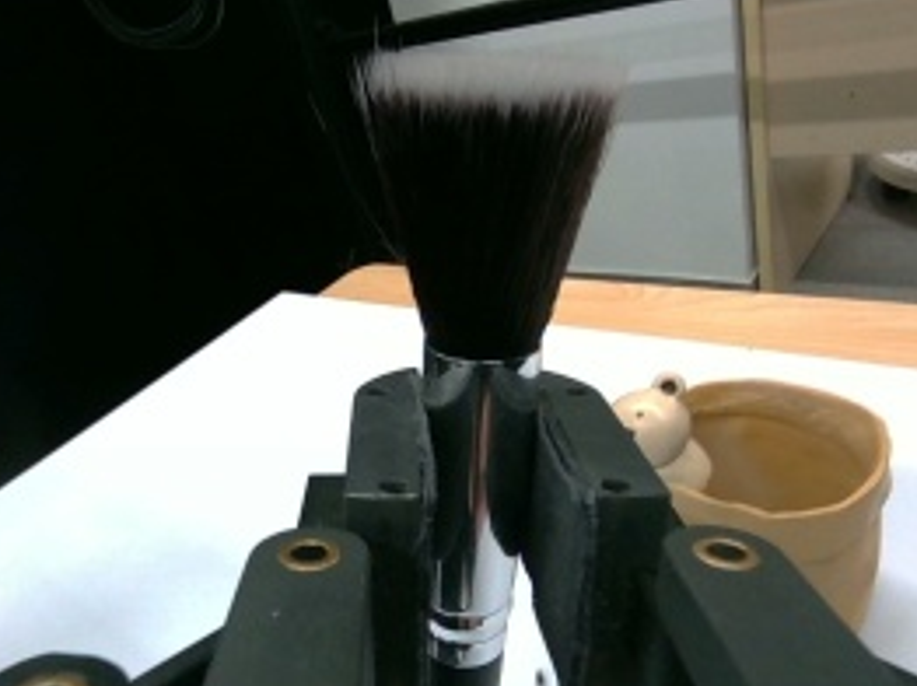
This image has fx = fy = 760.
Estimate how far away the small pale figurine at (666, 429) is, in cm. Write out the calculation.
Physical size ≈ 3.6 cm
Edge pixels: (644, 388), (699, 489)
Size in the image = √((699 - 644)² + (489 - 388)²) = 115 px
Distance = focal length · physical size / size in the image = 760 · 3.6 / 115 = 23.8 cm
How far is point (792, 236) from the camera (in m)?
1.56
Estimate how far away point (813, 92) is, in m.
1.29
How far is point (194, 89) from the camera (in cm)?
146.0
